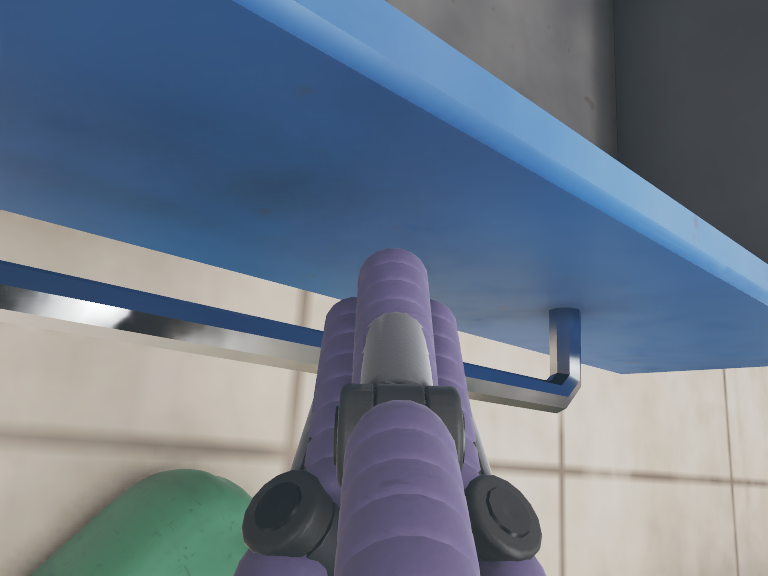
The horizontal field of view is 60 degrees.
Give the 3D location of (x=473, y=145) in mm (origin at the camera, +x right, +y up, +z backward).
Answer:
(17, 28, -129)

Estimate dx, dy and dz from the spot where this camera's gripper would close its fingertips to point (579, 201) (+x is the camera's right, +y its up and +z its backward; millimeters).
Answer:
(43, 29, -22)

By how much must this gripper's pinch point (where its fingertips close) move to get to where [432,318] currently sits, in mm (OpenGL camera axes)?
(8, 3, 0)

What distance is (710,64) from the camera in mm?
402

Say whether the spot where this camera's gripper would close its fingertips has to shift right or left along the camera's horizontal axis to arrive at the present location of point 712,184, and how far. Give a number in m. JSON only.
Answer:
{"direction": "right", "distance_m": 0.189}

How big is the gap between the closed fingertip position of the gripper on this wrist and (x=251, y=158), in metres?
0.048

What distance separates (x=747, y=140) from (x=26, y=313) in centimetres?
38.2

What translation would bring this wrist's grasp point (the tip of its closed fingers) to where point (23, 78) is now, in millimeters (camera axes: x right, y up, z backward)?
(-64, 46, 16)

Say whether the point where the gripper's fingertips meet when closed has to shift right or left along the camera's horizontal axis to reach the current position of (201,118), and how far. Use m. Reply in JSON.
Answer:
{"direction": "left", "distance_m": 0.036}

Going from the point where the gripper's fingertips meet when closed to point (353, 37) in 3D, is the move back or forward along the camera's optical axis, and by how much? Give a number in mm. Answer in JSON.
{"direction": "back", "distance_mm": 28}

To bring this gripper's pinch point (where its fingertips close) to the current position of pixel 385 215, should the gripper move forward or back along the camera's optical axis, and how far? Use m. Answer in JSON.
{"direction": "forward", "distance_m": 0.038}

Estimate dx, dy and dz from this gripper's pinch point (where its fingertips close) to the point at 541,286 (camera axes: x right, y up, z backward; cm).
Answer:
(5.2, 1.0, -9.4)

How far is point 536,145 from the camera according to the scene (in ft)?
0.444

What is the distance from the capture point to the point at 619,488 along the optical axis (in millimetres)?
1991

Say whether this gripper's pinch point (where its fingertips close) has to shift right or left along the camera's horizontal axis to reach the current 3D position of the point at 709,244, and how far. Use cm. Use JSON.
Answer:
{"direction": "right", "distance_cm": 9.3}

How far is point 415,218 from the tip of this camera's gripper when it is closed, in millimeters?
48

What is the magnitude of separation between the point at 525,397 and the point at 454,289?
0.044 metres

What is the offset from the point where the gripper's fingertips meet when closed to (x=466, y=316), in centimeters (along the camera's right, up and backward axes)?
(3.3, -0.2, -14.6)

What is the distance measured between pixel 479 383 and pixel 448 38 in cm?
19.4

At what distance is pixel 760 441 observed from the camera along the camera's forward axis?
9.385ft
